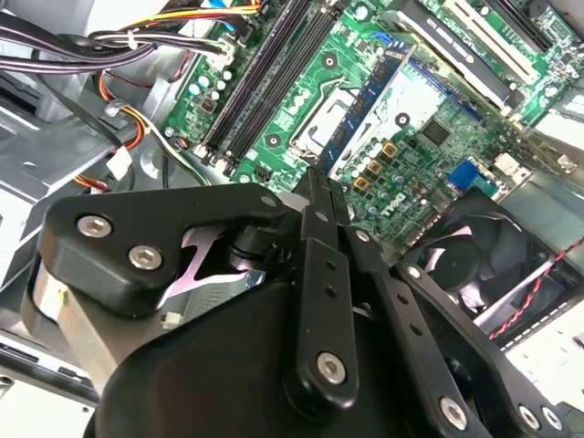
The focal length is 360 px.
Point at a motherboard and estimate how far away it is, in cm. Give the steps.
Pixel: (414, 99)
Edges: (169, 127), (530, 127)
Span in pixels = 530 - 169 = 361 px
True span ≈ 26.0 cm
Distance from the camera = focal length * true span / span in pixels = 360 * 26.0 / 361 = 25.9 cm
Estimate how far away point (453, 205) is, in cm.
27.0
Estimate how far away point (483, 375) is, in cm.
9.3
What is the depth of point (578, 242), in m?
0.191
